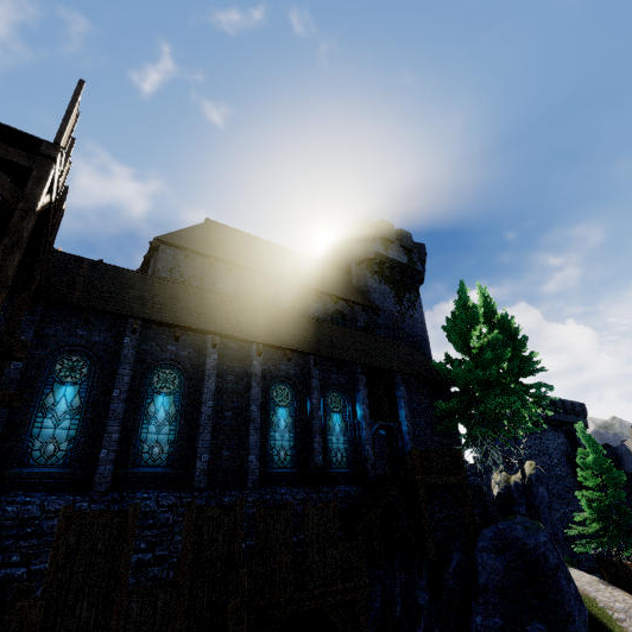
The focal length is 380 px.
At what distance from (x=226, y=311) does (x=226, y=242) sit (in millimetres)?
7747

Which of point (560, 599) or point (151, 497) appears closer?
point (151, 497)

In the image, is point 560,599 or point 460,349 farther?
point 460,349

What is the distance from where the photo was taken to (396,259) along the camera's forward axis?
31265 mm

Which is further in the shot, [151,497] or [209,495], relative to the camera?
[209,495]

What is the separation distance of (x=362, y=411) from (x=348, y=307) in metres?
9.38

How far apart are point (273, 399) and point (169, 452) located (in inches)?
186

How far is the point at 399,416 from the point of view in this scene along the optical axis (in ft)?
68.2

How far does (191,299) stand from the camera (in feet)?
57.9

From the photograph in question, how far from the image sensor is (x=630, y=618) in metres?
18.8

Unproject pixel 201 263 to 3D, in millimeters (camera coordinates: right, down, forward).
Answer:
(-6253, -2933, 21378)

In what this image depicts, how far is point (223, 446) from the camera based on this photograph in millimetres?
14970

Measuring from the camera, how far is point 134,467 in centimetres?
1315

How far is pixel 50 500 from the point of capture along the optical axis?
11.2m

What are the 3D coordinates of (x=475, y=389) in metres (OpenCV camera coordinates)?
(8.55, 3.88, 19.77)

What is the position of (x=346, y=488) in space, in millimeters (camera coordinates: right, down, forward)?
(1377, 7582, 16703)

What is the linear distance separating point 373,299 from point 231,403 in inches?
618

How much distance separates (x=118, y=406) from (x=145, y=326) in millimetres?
3348

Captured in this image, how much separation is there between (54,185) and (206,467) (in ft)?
32.5

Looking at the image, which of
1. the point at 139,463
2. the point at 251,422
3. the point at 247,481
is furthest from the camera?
the point at 251,422

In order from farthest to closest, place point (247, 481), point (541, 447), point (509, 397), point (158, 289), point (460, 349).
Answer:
point (541, 447) > point (460, 349) > point (509, 397) > point (158, 289) > point (247, 481)

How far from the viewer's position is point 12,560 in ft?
33.3

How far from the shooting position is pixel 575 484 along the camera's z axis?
39.2 metres
